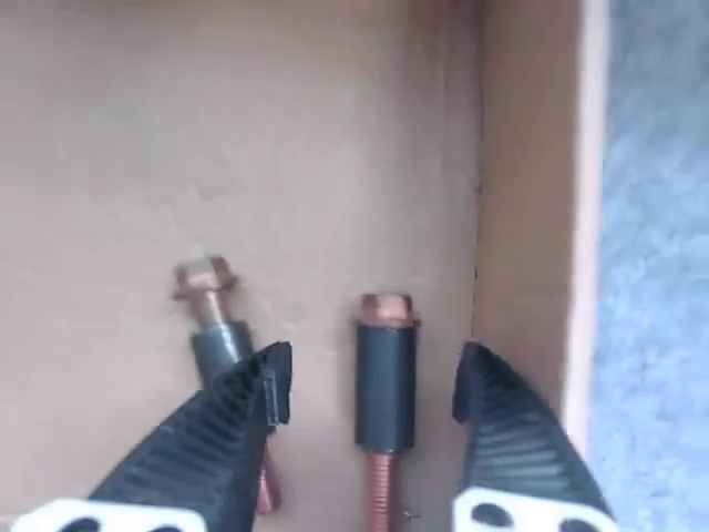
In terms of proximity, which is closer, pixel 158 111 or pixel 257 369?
pixel 257 369

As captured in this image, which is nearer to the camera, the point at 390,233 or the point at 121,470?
the point at 121,470

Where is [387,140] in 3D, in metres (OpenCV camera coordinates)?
(0.014, -0.042, 0.179)

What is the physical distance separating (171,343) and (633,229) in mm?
162

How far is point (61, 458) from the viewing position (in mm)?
174

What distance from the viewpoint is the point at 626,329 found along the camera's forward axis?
16.6 cm

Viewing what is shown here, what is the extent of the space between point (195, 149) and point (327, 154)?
48 millimetres

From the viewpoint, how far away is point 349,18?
182 millimetres

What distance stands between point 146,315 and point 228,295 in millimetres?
30

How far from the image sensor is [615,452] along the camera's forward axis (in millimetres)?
163

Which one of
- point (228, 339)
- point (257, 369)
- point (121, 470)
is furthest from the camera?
point (228, 339)

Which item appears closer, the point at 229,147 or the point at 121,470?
the point at 121,470

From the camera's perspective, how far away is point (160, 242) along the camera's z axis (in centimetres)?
18.1

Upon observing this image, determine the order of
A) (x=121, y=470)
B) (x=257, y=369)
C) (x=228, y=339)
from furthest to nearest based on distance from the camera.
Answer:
(x=228, y=339)
(x=257, y=369)
(x=121, y=470)

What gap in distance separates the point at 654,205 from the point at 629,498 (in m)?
0.095

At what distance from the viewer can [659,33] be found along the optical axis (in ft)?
0.567

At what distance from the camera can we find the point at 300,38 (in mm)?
183

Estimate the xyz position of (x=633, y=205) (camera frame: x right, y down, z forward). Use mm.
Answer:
(95, -18, 169)

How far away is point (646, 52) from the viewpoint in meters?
0.173

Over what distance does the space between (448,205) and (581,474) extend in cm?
10.7

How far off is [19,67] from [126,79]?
4.1cm

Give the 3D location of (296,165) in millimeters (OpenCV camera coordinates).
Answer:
(-18, -33, 180)

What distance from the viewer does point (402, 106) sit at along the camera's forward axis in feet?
0.589
